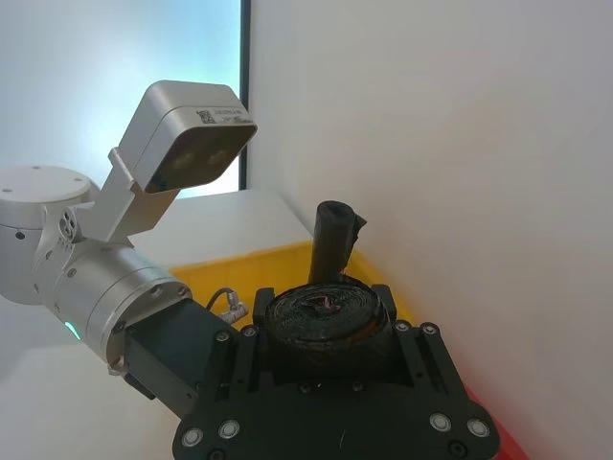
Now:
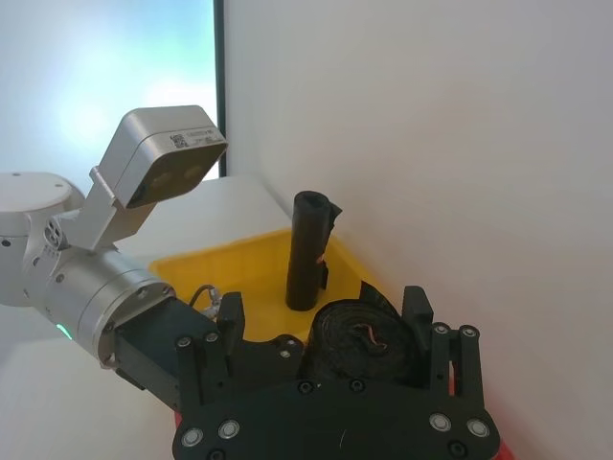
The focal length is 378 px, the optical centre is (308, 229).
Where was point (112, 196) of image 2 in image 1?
[131, 180]
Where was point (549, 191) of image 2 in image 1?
[597, 200]
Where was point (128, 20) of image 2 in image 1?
[157, 35]
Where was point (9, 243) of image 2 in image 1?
[23, 236]
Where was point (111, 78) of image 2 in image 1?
[137, 90]
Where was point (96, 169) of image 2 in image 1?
[115, 150]
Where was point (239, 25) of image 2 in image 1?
[265, 40]
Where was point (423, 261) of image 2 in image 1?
[452, 277]
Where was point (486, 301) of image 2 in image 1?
[522, 321]
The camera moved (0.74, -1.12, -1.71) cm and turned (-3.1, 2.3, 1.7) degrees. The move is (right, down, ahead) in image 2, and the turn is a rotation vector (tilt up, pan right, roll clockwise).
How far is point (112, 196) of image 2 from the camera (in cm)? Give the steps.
Same point in image 1: (131, 180)
Lens distortion: small
Without the rotation = (131, 180) rotated by (3.1, -2.3, -1.7) degrees = (109, 164)
Disparity in y = 164 − 196 = -32 px
Pixels from centre = 164 − 229 = -65 px
Depth = (focal length × move down − pixels from centre × move ahead) / disparity = (378 × (-1.12) − (-65) × (-1.71)) / (-32) = (-423.36 − 111.15) / (-32) = -534.51 / (-32) = 16.7 cm
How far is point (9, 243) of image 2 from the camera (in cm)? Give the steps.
Same point in image 1: (23, 236)
Lens distortion: small
Without the rotation = (23, 236) rotated by (3.1, -2.3, -1.7) degrees = (-1, 224)
Disparity in y = 224 − 243 = -19 px
Pixels from centre = 224 − 229 = -5 px
Depth = (focal length × move down − pixels from centre × move ahead) / disparity = (378 × (-1.12) − (-5) × (-1.71)) / (-19) = (-423.36 − 8.55) / (-19) = -431.91 / (-19) = 22.7 cm
